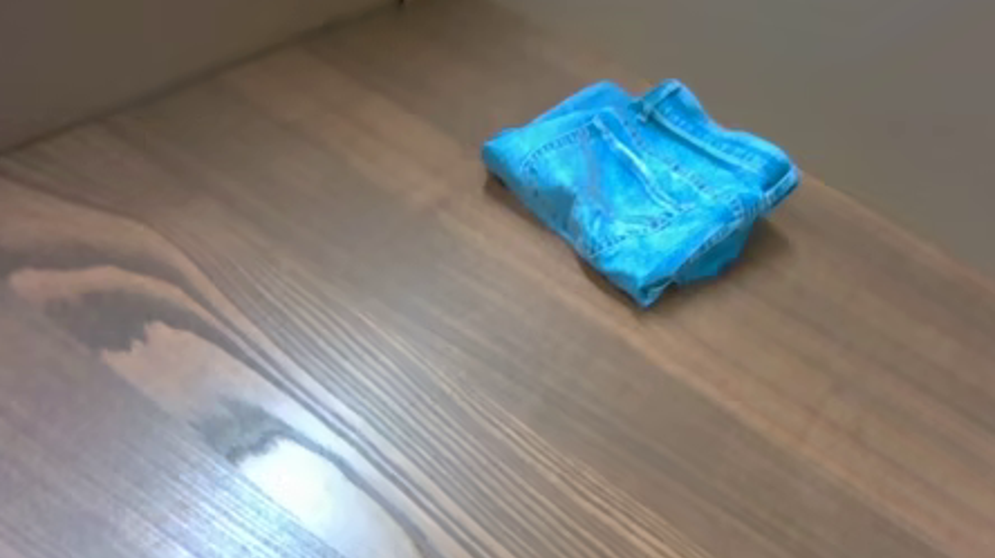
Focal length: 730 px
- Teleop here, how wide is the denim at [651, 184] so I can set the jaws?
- ~222 mm
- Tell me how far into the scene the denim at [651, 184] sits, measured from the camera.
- ~656 mm
